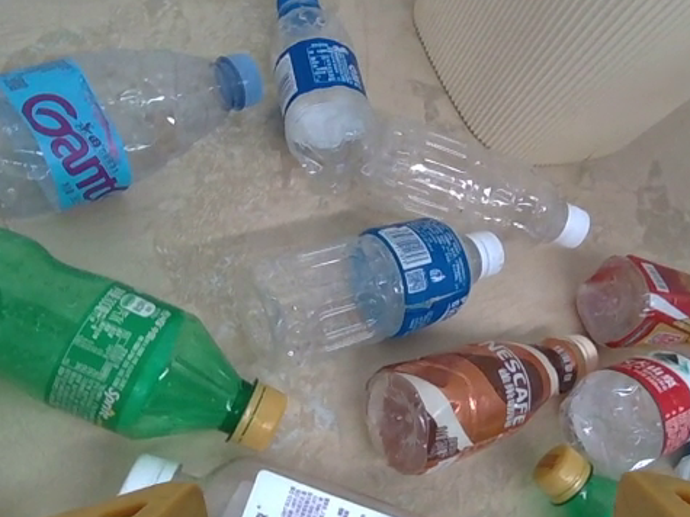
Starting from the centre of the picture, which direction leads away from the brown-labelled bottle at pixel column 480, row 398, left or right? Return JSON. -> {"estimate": "left"}
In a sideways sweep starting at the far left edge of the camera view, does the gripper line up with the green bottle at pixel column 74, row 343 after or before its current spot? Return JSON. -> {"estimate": "before"}
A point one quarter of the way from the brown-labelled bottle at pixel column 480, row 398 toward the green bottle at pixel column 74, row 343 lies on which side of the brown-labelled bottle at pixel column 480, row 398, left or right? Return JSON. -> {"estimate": "left"}
